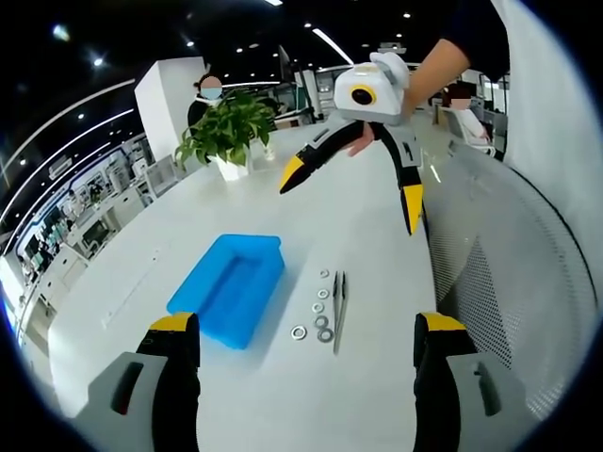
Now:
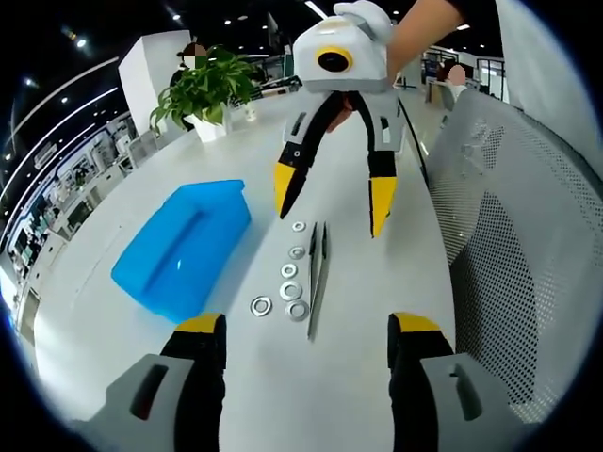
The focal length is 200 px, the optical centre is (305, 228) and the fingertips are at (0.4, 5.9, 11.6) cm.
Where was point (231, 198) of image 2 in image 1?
[269, 251]
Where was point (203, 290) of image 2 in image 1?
[253, 323]
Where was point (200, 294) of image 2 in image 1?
[250, 326]
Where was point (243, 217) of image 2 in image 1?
[279, 265]
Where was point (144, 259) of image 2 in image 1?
[194, 296]
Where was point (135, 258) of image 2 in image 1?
[187, 294]
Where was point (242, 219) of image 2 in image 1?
[278, 267]
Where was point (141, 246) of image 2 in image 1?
[192, 285]
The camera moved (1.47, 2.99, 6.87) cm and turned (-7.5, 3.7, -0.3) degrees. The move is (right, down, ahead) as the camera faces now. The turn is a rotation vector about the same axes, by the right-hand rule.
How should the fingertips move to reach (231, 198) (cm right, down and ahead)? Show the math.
Match in image 1: (269, 251)
Lens distortion: too large to triangulate
Estimated depth ≈ 19.7 cm
Right of the camera ≈ -7.7 cm
Down from the camera ≈ -3.1 cm
Offset = (right, down, depth) − fingertips = (-7.7, -3.1, 19.7) − (0.4, 5.9, 11.6) = (-8.1, -9.0, 8.1) cm
Would closing now pinch that exact spot? no
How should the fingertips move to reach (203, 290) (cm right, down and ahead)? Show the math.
Match in image 1: (253, 323)
Lens distortion: too large to triangulate
Estimated depth ≈ 16.5 cm
Right of the camera ≈ -9.6 cm
Down from the camera ≈ 5.9 cm
Offset = (right, down, depth) − fingertips = (-9.6, 5.9, 16.5) − (0.4, 5.9, 11.6) = (-10.0, 0.0, 4.9) cm
Would closing now pinch that exact spot? no
